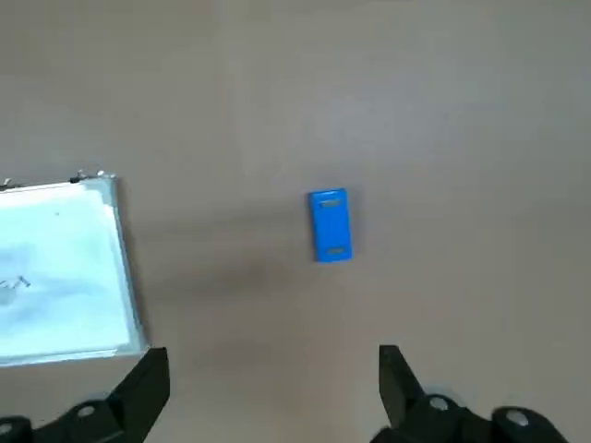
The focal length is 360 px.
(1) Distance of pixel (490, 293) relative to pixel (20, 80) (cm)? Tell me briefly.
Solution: Somewhere around 80.4 centimetres.
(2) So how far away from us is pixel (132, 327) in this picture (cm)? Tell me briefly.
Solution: Roughly 59.1 centimetres.
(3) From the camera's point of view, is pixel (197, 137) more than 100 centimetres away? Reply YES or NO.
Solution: NO
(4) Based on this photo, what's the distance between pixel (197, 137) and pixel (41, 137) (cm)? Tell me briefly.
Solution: Approximately 24.6 centimetres.
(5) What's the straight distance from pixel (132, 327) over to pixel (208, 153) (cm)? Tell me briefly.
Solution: Around 31.4 centimetres, point to point.
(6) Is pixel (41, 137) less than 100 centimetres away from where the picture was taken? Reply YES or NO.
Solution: YES
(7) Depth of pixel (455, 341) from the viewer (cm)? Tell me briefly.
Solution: Close to 58.9 centimetres.
